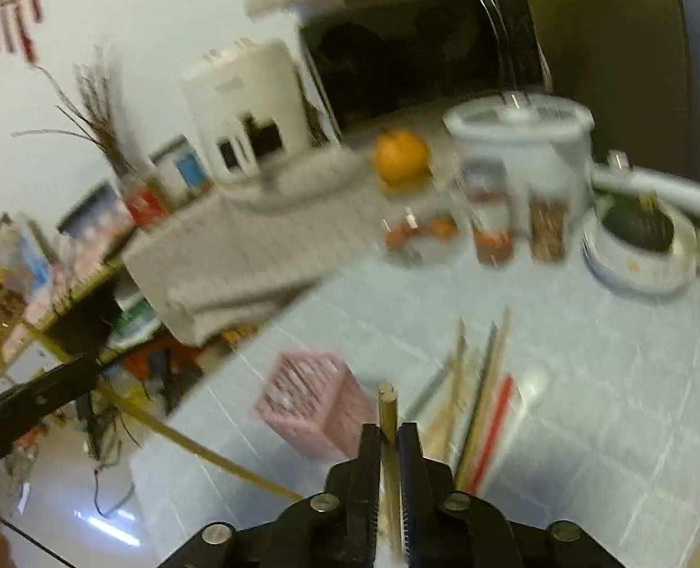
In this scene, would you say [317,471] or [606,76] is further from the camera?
[606,76]

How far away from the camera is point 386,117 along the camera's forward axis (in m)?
0.610

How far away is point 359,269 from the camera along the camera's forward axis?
578mm

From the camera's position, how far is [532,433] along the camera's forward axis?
27.8 cm

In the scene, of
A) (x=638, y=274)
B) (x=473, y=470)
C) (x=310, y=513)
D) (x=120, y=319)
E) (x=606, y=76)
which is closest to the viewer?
(x=310, y=513)

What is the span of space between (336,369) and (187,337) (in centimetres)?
64.9

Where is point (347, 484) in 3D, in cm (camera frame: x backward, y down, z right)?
(-8.5, 5.4, -0.2)

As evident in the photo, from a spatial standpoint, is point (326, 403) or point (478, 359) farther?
point (478, 359)

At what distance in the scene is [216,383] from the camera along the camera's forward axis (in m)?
0.491

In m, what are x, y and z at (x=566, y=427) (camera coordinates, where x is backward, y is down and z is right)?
(-0.267, 0.131, 0.205)

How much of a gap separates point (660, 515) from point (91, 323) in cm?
127.0

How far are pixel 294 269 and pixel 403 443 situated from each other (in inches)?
27.26

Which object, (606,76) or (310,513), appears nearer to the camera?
(310,513)

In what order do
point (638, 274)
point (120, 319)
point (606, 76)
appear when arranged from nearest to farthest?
point (638, 274) → point (606, 76) → point (120, 319)

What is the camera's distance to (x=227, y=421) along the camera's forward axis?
42.5 cm

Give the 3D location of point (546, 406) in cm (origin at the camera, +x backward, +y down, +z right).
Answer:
(-29.3, 11.6, 19.3)

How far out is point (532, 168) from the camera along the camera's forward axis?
0.410 metres

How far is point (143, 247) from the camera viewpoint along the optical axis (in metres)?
0.718

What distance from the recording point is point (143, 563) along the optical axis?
0.537 m

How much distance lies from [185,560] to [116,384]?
122.2 centimetres

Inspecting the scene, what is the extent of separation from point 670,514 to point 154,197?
969mm

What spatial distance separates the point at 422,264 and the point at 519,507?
14.72 inches

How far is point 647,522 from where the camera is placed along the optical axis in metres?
0.162
